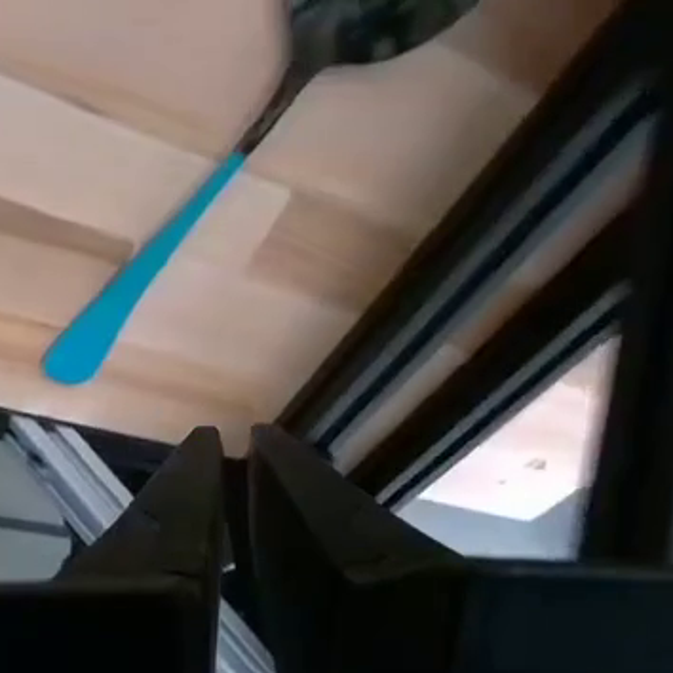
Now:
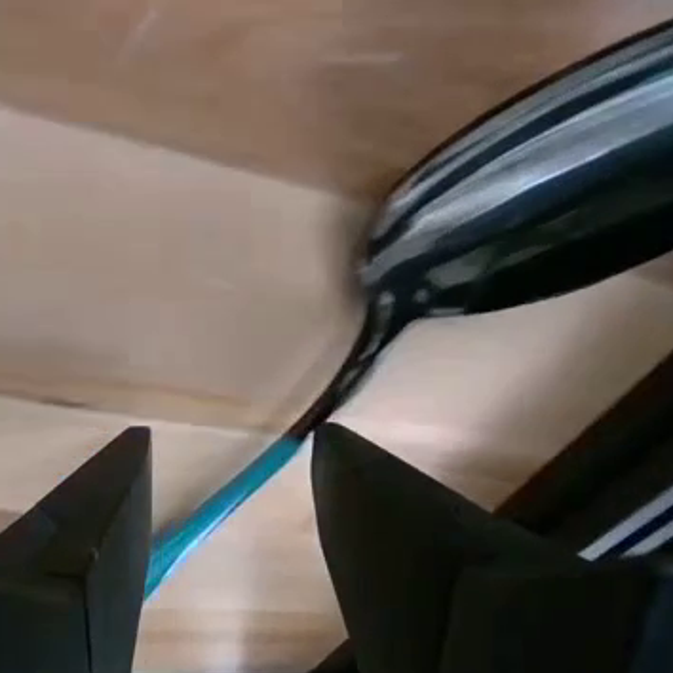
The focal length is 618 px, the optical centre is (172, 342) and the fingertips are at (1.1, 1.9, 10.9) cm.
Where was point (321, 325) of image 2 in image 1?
[258, 61]
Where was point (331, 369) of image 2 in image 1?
[262, 105]
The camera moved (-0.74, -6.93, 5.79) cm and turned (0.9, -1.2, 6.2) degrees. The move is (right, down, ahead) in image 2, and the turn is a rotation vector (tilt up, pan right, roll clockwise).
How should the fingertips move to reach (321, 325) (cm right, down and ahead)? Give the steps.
Match in image 1: (258, 61)
Lens distortion: small
With the camera's turn undone = (258, 61) rotated by (-0.9, 1.2, -6.2) degrees = (240, 64)
Disparity in y = 64 - 325 = -261 px
Pixels from centre = 64 - 342 = -278 px
Depth = (focal length × move down - pixels from centre × move ahead) / disparity = (618 × (-6.93) - (-278) × 5.79) / (-261) = (-4282.74 - (-1609.62)) / (-261) = -2673.12 / (-261) = 10.2 cm
Right of the camera = (x - centre x) × depth / focal length = (321 - 172) × 10.2 / 618 = 2.5 cm
Down from the camera = (y - centre y) × depth / focal length = (325 - 342) × 10.2 / 618 = -0.3 cm
From the fingertips = (right, down, depth) - fingertips = (2.5, -0.3, 10.2) - (1.1, 1.9, 10.9) = (1.4, -2.2, -0.7) cm
Between the fingers? no
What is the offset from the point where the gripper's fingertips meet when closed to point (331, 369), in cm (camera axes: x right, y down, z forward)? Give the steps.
Match in image 1: (262, 105)
Lens distortion: small
With the camera's turn undone = (262, 105) rotated by (-0.9, 1.2, -6.2) degrees = (249, 106)
Disparity in y = 106 - 369 = -263 px
Pixels from centre = 106 - 342 = -236 px
Depth = (focal length × move down - pixels from centre × move ahead) / disparity = (618 × (-6.93) - (-236) × 5.79) / (-263) = (-4282.74 - (-1366.44)) / (-263) = -2916.3 / (-263) = 11.1 cm
Right of the camera = (x - centre x) × depth / focal length = (331 - 172) × 11.1 / 618 = 2.9 cm
Down from the camera = (y - centre y) × depth / focal length = (369 - 342) × 11.1 / 618 = 0.5 cm
From the fingertips = (right, down, depth) - fingertips = (2.9, 0.5, 11.1) - (1.1, 1.9, 10.9) = (1.8, -1.4, 0.2) cm
Between the fingers? maybe
